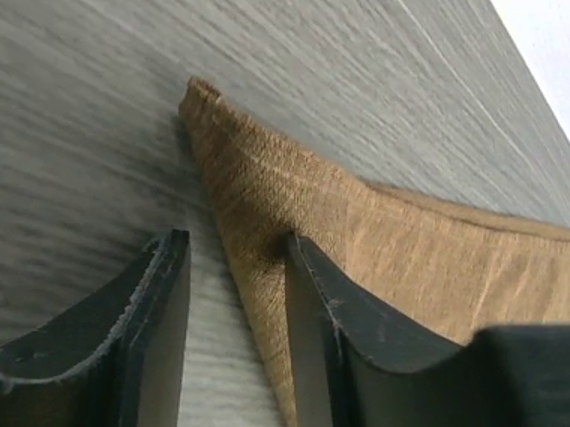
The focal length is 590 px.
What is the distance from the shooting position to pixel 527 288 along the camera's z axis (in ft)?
1.182

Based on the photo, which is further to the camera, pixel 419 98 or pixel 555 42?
pixel 555 42

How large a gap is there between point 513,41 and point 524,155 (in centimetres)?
6.7

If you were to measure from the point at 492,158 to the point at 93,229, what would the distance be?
21.6cm

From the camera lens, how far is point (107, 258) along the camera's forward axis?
0.448 feet

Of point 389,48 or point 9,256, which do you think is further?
point 389,48

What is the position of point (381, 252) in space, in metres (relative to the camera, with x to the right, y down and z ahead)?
(0.036, 0.014, 0.224)

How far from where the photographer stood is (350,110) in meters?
0.197

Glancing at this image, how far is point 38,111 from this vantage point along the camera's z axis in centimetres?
11.7

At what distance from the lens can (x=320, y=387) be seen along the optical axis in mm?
89

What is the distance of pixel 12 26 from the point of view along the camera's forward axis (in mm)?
109

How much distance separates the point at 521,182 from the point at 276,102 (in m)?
0.203

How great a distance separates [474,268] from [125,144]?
0.209m

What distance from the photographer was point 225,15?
14.9 centimetres

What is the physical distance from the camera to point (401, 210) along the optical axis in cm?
22.7

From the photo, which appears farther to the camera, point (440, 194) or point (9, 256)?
point (440, 194)

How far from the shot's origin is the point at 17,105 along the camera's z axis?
0.113m

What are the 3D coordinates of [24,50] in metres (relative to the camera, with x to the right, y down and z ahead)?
(-0.052, -0.032, 0.112)

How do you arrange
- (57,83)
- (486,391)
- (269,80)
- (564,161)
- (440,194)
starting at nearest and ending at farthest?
(486,391) → (57,83) → (269,80) → (440,194) → (564,161)

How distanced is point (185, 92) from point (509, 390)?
121 millimetres

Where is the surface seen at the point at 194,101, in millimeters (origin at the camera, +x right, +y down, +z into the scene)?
(-22, -27, 139)

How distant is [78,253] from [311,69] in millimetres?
89

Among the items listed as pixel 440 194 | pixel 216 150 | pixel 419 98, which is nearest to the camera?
pixel 216 150
